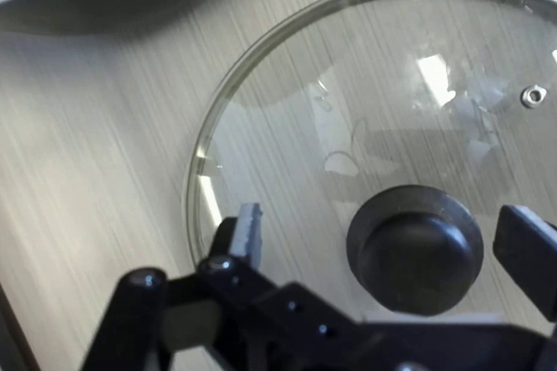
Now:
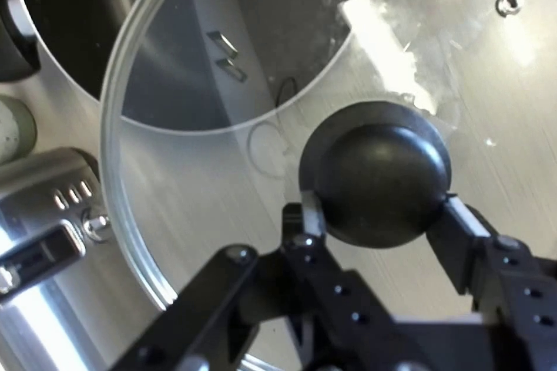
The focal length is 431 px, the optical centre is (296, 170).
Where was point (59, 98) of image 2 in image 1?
out of view
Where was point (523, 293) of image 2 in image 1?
on the gripper
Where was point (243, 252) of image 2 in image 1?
on the gripper
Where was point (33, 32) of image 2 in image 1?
out of view
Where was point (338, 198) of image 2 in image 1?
moved
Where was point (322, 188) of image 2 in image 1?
moved
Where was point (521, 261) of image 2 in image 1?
on the gripper
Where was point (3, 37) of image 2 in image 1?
out of view
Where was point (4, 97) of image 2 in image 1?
out of view
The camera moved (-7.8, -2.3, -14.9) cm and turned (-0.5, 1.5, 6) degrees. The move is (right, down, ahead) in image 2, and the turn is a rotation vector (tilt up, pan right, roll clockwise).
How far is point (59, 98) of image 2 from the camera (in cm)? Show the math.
Same point in image 1: out of view, so can't triangulate
Depth ~ 41.9 cm
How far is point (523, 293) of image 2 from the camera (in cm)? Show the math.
Same point in image 1: it moves with the camera, so can't triangulate
Depth ~ 9.7 cm
